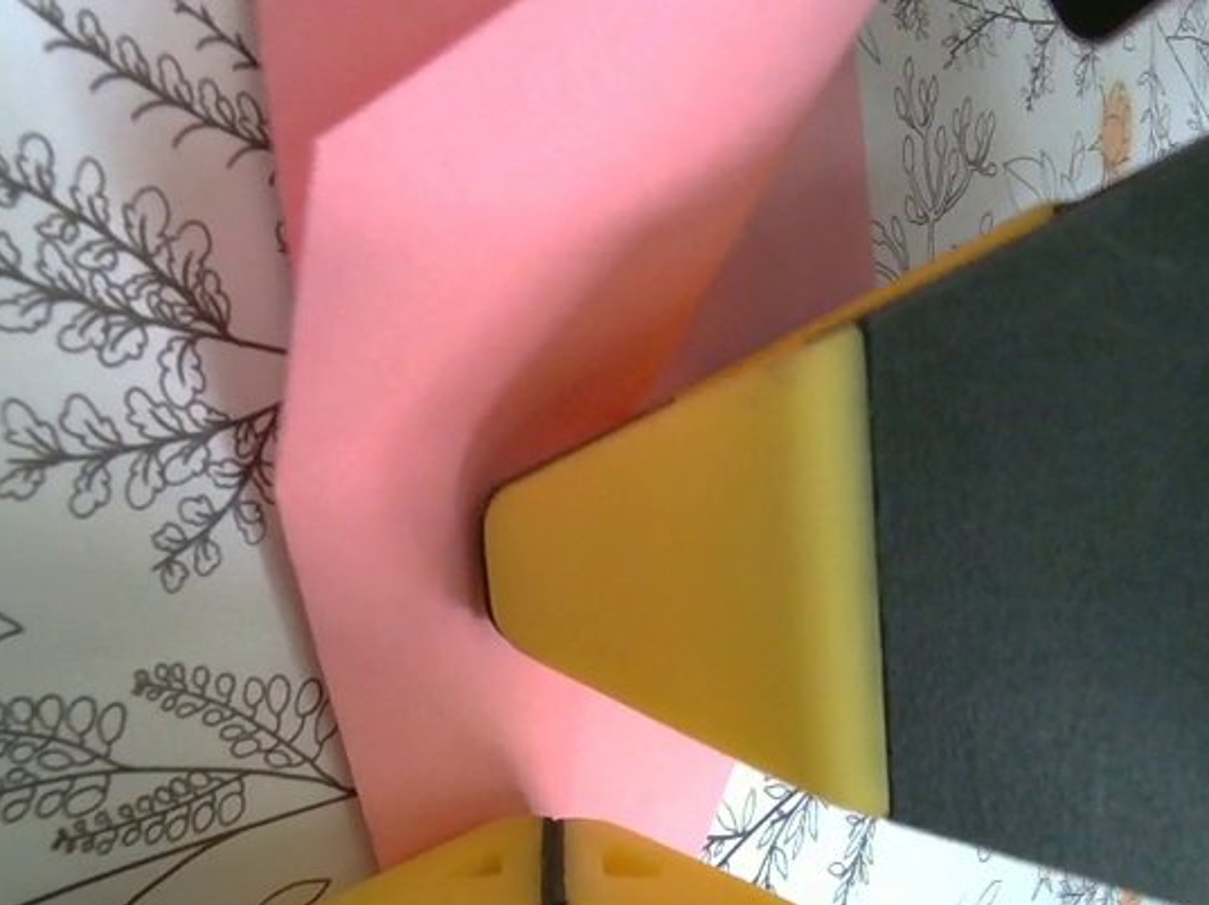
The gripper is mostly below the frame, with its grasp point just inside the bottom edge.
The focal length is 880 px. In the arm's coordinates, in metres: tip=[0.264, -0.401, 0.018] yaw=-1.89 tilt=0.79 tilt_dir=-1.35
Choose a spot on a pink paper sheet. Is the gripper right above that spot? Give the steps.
Pink paper sheet: pixel (523, 181)
Going straight down, the gripper lands at: (527, 851)
Error right in the image ≈ -0.006 m
Error up in the image ≈ 0.069 m
Image right, in the arm's axes = (cos(yaw), sin(yaw)) = (cos(-1.89), sin(-1.89)) = (-0.314, -0.949)
Image up, in the arm's axes = (-sin(yaw), cos(yaw)) = (0.949, -0.314)
Move = error right × image right + error up × image up = -0.006 × (-0.314, -0.949) + 0.069 × (0.949, -0.314) = (0.067, -0.016) m
Target = tip + move = (0.264, -0.401) + (0.067, -0.016) = (0.331, -0.417) m
Distance to move = √(0.067² + (-0.016)²) = 0.069 m
Lined up (within 0.02 m)? 0.069 ≥ 0.02, so no
